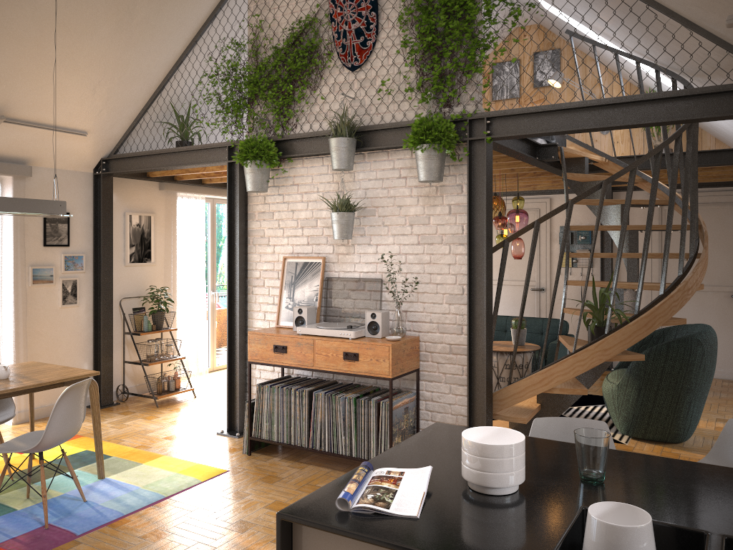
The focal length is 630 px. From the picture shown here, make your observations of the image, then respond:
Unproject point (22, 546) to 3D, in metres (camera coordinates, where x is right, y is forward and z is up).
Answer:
(-1.83, 3.37, -1.59)

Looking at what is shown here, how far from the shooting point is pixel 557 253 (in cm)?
882

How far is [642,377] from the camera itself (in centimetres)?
515

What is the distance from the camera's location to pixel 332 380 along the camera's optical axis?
4960 millimetres

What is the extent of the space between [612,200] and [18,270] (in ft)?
17.4

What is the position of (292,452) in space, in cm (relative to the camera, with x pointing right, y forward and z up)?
(-58, 499, -161)

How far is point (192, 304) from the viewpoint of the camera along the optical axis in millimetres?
7530

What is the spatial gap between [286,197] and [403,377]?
1.77 m

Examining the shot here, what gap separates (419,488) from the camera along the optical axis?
1.77m

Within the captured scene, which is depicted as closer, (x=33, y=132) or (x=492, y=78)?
(x=33, y=132)

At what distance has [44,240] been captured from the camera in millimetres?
6006

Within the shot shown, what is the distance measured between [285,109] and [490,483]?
404cm

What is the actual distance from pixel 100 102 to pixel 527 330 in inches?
206

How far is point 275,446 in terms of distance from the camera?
16.8 feet

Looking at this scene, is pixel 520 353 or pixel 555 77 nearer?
pixel 520 353

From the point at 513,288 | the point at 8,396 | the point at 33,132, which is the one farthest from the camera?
the point at 513,288

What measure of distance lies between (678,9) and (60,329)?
581 centimetres

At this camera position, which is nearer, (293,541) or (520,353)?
(293,541)

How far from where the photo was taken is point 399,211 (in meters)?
4.74

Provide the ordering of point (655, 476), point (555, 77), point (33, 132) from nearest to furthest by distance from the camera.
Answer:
point (655, 476)
point (33, 132)
point (555, 77)

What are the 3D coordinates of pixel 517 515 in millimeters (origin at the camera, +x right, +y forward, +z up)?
(389, 1630, -688)

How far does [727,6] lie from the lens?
10.0 ft

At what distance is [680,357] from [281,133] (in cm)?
368
